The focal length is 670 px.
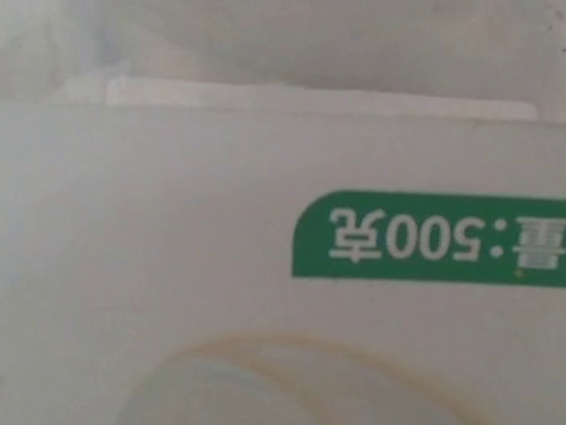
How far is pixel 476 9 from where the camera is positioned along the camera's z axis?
103mm

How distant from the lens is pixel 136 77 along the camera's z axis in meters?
0.11

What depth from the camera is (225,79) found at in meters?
0.11

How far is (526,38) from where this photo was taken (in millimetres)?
103

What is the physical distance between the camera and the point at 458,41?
10.3cm

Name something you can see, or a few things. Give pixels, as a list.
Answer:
- clear container (339,362)

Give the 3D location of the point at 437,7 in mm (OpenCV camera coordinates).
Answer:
(24, -31, 103)

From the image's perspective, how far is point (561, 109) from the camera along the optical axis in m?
0.10

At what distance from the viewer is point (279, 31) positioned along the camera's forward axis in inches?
4.04

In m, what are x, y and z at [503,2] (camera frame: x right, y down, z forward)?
(0.034, -0.032, 0.103)

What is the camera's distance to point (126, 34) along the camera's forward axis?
0.342 ft
